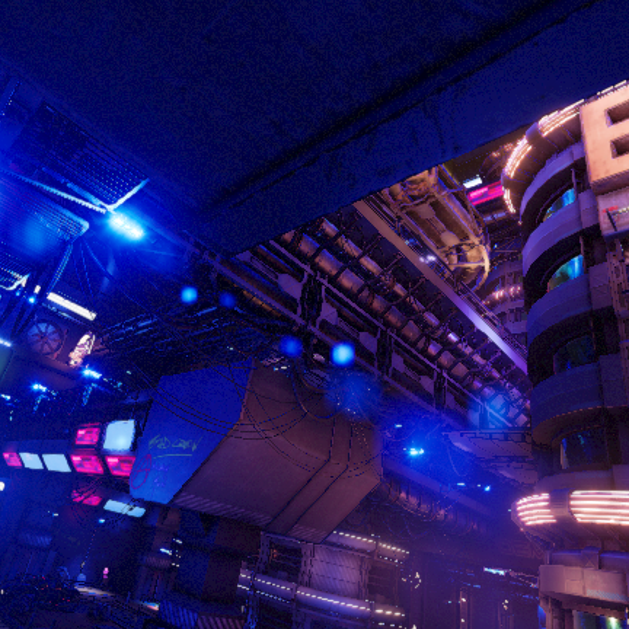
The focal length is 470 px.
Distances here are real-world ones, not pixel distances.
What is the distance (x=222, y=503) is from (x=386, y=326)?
10.8 metres

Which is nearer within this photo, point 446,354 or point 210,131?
point 210,131

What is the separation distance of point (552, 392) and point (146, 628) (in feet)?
62.8

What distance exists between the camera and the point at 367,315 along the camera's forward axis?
2060cm

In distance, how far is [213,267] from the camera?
14403 millimetres

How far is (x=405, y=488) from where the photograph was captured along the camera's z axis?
99.0ft

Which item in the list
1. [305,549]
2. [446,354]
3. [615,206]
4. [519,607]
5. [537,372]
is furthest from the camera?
[519,607]

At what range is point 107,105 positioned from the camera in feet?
3.26

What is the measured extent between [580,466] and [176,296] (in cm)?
1269

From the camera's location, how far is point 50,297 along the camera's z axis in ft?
145

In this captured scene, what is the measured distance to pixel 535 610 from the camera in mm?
59266

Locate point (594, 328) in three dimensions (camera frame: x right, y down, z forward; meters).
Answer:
(8.38, 0.43, 15.44)

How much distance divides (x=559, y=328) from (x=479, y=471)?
28.9 m

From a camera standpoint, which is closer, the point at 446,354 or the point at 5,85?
the point at 5,85

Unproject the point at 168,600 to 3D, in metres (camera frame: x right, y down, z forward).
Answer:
(-6.71, 13.00, 20.30)

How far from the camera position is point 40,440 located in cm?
3225

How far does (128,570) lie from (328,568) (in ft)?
70.0

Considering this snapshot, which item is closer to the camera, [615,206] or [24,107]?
[24,107]

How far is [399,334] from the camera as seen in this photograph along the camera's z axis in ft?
76.2

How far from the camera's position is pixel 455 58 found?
83cm

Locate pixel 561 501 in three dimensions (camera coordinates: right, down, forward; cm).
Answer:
(624, 483, 1289)

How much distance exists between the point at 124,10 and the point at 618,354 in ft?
51.5

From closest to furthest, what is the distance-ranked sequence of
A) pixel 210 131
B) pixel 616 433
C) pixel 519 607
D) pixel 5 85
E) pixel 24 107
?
pixel 210 131 < pixel 5 85 < pixel 24 107 < pixel 616 433 < pixel 519 607
